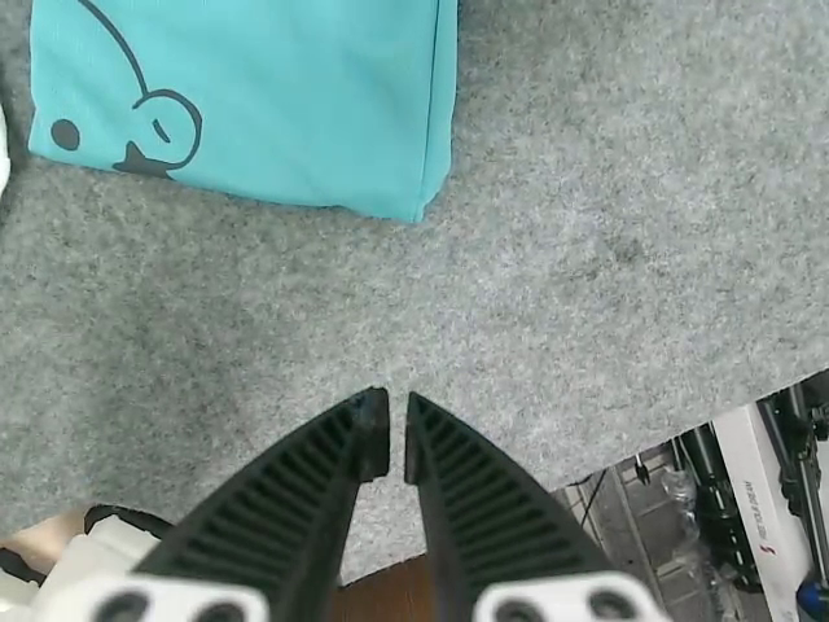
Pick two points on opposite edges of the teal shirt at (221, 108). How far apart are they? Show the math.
Real size ≈ 14.6 cm
Edge pixels: (35, 106), (451, 111)
Size in pixels = √((451 - 35)² + (111 - 106)²) = 416 px
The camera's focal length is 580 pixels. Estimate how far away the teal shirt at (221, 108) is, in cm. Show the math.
Distance = focal length · real size / size in pixels = 580 · 14.6 / 416 = 20.4 cm
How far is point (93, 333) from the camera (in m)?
0.242
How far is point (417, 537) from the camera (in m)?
0.290
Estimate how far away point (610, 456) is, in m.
0.299
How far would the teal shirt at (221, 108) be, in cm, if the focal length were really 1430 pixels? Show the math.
Distance = focal length · real size / size in pixels = 1430 · 14.6 / 416 = 50.2 cm
